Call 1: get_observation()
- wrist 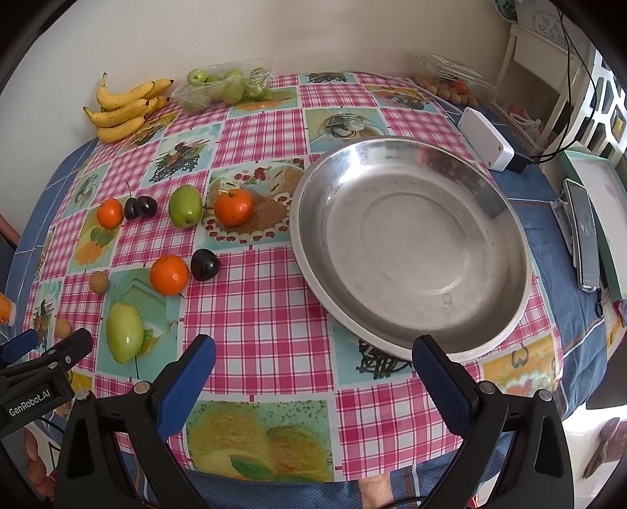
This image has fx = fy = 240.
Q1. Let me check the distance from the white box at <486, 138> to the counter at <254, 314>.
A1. about 38.1cm

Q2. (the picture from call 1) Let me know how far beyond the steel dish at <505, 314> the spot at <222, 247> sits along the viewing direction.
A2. about 6.3cm

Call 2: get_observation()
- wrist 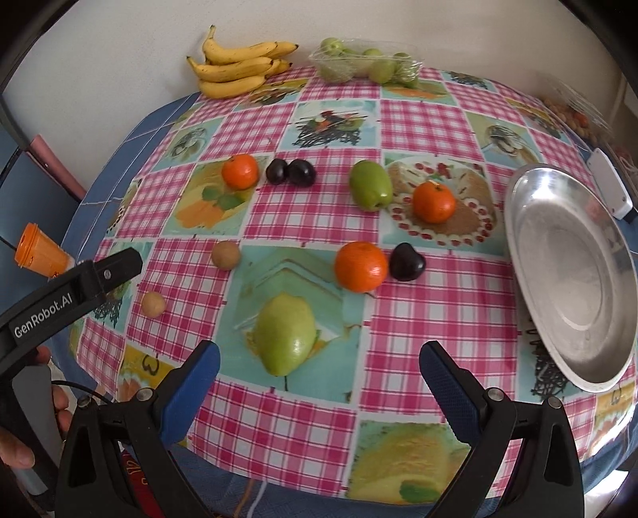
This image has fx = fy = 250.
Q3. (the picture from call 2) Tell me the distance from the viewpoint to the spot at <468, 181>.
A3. about 20.1cm

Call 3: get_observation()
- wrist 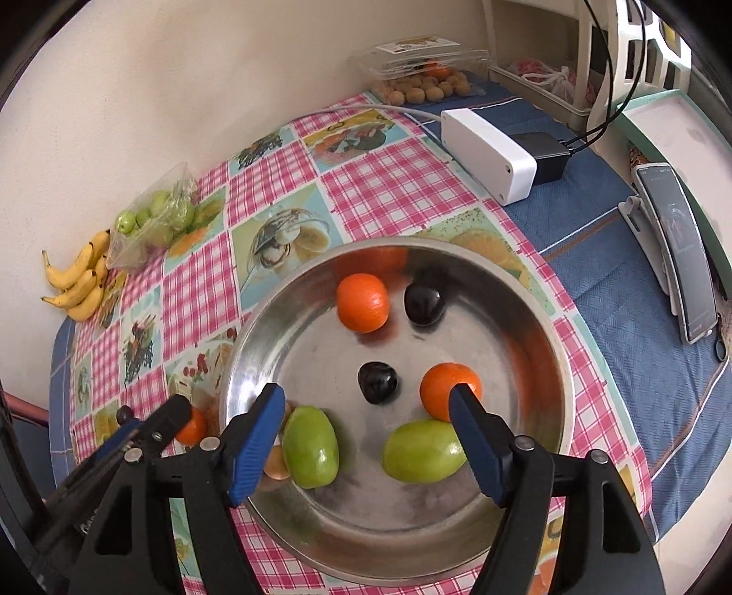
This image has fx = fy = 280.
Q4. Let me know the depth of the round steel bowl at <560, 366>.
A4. about 13.1cm

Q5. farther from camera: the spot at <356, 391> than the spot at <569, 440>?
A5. yes

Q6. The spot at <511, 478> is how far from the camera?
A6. about 5.9cm

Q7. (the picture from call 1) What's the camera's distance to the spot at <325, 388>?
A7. about 15.8cm

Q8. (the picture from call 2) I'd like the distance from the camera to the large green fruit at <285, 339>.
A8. about 14.2cm

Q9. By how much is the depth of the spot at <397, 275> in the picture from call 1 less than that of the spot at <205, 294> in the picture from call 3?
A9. 7.5cm

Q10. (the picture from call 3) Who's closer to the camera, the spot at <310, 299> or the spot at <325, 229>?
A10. the spot at <310, 299>

